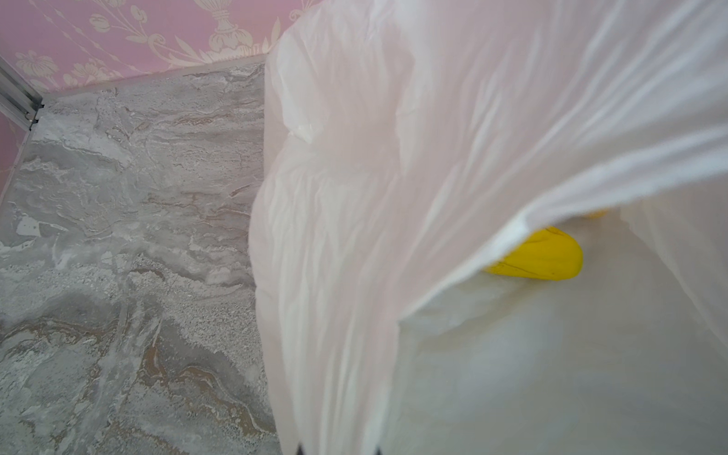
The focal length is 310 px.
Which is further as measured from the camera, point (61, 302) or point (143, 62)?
point (143, 62)

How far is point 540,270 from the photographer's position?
0.887 feet

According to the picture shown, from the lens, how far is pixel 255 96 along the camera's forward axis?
15.84 inches

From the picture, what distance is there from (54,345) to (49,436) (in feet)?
0.227

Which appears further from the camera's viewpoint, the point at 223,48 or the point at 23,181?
the point at 223,48

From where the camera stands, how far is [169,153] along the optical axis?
36.0 cm

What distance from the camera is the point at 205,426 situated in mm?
248

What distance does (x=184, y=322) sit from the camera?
0.279 m

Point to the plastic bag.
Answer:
[427,128]

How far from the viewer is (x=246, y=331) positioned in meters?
0.278

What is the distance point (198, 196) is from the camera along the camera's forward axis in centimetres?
33.5

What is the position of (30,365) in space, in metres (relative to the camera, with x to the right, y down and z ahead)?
(-0.299, 0.115, 0.259)

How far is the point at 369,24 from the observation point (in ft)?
0.417

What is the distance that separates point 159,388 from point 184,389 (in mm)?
22

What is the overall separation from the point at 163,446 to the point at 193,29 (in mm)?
466

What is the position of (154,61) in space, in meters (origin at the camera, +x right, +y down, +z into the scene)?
(-0.320, -0.237, 0.432)

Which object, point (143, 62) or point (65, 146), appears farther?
point (143, 62)

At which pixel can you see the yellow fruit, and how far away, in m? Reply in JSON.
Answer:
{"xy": [541, 257], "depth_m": 0.266}

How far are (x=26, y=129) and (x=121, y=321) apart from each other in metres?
0.394
